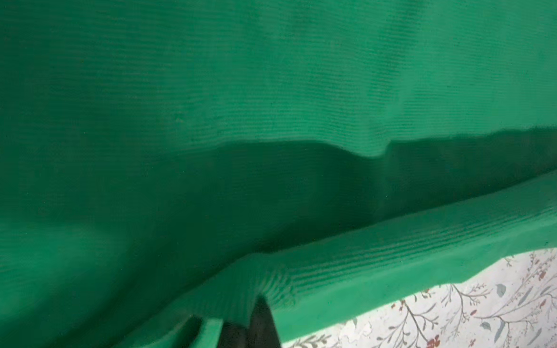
nearer the camera? pixel [361, 139] or pixel [108, 44]
Answer in a sentence. Answer: In this photo, of pixel [361, 139] and pixel [108, 44], the one closer to the camera is pixel [108, 44].
Does pixel [258, 215] fall at a range of less than 7 cm from the camera? Return a boolean. Answer: False
In this picture, how far from the camera is pixel [9, 43]? Tell me briefly. Answer: Along the camera's viewing axis, pixel [9, 43] is 7.1 cm out.
distance camera pixel [316, 177]
Answer in a sentence. Answer: The estimated depth of pixel [316, 177] from the camera is 12.9 cm.
How much is the distance from pixel [542, 177] to pixel [258, 215]? Answer in a sentence. Answer: The vector from pixel [542, 177] to pixel [258, 215] has a length of 18.3 cm.
Which one is deeper in the image, pixel [410, 207] or pixel [542, 177]? Answer in a sentence. Answer: When pixel [542, 177] and pixel [410, 207] are compared by camera distance, the farther is pixel [542, 177].
